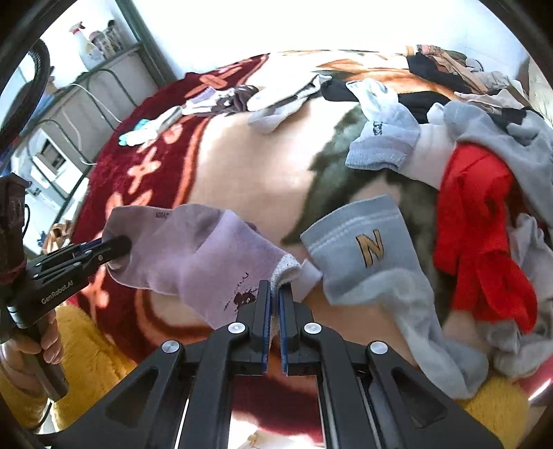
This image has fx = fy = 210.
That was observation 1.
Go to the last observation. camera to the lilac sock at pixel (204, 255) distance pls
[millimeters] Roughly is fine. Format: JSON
{"estimate_mm": 158}

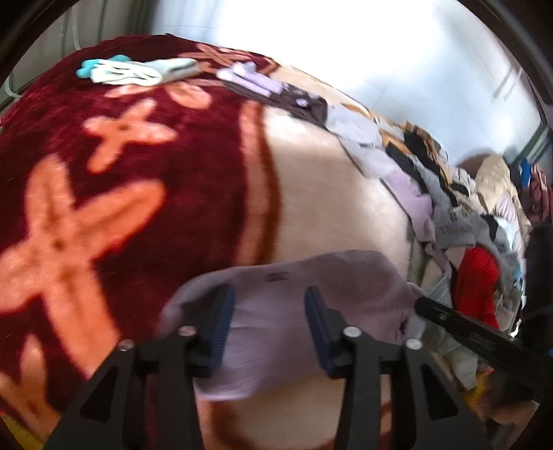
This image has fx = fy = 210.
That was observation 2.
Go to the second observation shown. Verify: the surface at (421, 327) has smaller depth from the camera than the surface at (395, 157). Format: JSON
{"estimate": true}

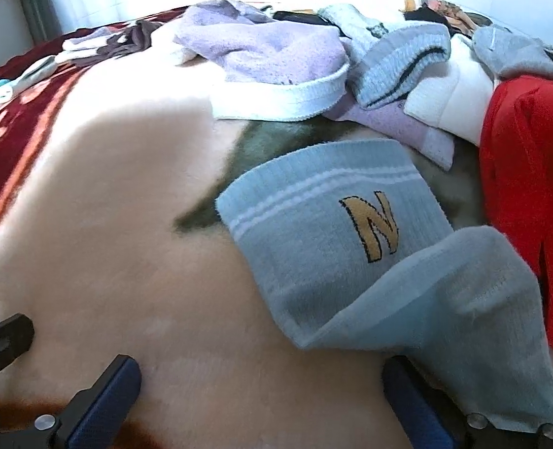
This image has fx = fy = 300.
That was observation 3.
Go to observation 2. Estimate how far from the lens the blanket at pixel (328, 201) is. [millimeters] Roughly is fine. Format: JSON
{"estimate_mm": 185}

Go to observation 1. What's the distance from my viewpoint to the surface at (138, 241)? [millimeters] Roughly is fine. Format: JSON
{"estimate_mm": 181}

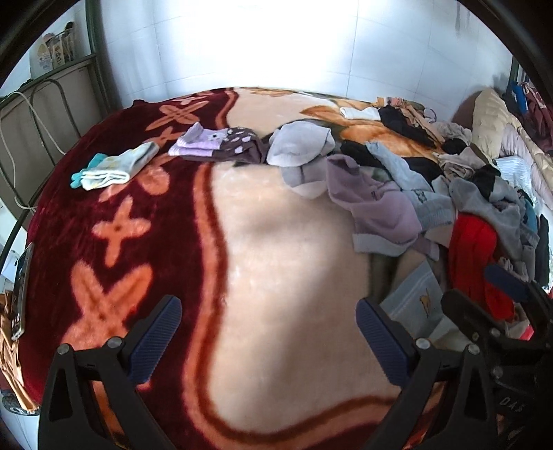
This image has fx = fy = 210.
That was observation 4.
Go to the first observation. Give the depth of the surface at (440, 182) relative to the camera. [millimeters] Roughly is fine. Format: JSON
{"estimate_mm": 162}

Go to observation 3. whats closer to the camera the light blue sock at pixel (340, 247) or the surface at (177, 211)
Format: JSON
{"estimate": "light blue sock at pixel (340, 247)"}

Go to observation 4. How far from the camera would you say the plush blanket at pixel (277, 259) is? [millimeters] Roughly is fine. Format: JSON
{"estimate_mm": 223}

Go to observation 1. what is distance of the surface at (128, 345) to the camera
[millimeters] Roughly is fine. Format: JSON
{"estimate_mm": 198}

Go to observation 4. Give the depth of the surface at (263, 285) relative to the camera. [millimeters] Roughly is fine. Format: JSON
{"estimate_mm": 211}

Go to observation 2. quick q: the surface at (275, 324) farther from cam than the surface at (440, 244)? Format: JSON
{"estimate": false}

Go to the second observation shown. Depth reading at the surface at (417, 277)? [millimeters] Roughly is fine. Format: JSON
{"estimate_mm": 197}

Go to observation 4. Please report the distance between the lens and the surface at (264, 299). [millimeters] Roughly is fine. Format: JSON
{"estimate_mm": 204}

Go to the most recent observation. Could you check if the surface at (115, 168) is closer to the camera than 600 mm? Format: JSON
{"estimate": true}

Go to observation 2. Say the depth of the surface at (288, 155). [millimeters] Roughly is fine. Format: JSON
{"estimate_mm": 192}

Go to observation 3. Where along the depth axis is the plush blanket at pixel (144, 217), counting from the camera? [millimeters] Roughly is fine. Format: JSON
{"estimate_mm": 138}

